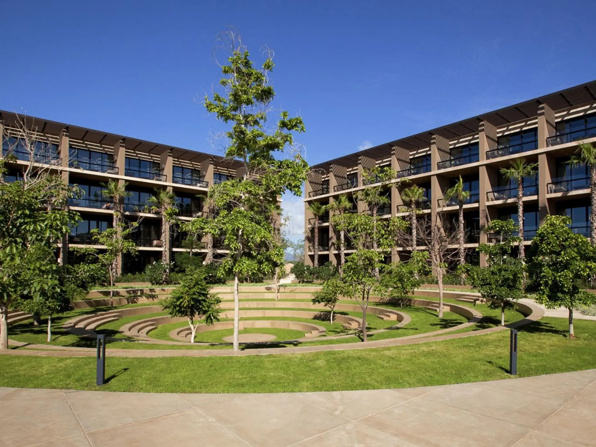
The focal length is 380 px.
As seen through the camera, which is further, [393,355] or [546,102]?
[546,102]

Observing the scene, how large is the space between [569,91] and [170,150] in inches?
1505

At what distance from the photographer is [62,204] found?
45.8 ft

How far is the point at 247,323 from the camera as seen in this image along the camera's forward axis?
75.9 feet

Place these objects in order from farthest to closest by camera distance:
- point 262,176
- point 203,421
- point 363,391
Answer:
point 262,176, point 363,391, point 203,421

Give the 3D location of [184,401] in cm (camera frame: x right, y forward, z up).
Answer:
(-193, 645, -303)

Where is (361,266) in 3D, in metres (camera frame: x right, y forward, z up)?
(2.32, 14.05, -1.57)

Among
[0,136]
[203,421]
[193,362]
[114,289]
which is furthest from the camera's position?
[0,136]

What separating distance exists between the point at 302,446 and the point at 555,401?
186 inches

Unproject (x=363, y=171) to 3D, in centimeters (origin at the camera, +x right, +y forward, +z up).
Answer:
(608, 3581, 485)

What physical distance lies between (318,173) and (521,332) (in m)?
43.0

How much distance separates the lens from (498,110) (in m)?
33.4

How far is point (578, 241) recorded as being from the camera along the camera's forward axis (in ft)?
41.5

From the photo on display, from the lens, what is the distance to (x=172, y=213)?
12.1 m

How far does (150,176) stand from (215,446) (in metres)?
43.5

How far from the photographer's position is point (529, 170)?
30.4m

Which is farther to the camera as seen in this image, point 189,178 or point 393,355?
point 189,178

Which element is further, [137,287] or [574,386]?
[137,287]

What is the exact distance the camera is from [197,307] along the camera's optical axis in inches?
654

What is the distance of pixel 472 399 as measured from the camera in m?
6.79

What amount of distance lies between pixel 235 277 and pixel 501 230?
47.7 ft

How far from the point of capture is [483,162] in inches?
1395

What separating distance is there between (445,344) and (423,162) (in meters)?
35.9
